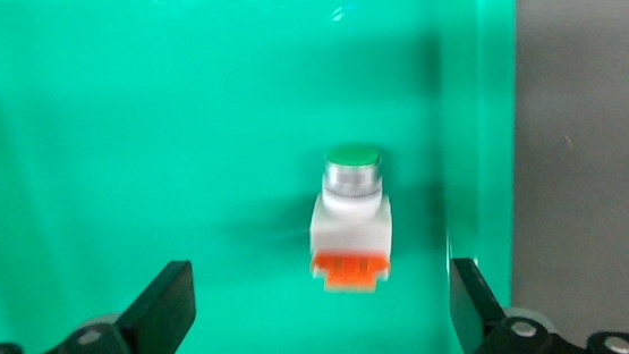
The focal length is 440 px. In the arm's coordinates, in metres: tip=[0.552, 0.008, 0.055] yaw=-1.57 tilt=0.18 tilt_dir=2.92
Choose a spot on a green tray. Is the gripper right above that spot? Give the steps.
Green tray: at (185, 47)
Spot straight below the gripper: (331, 239)
Error right in the image ≈ -0.068 m
Error up in the image ≈ 0.085 m
Image right, in the arm's axes = (cos(yaw), sin(yaw)) = (cos(-1.57), sin(-1.57)) = (0.001, -1.000)
Image up, in the arm's axes = (-sin(yaw), cos(yaw)) = (1.000, 0.001)
Move = error right · image right + error up · image up = -0.068 · (0.001, -1.000) + 0.085 · (1.000, 0.001) = (0.085, 0.068) m
Goal = tip + move = (0.552, 0.008) + (0.085, 0.068) = (0.637, 0.076) m
Length of the move = √(0.085² + 0.068²) = 0.109 m
Lined up (within 0.02 m)? 0.109 ≥ 0.02, so no
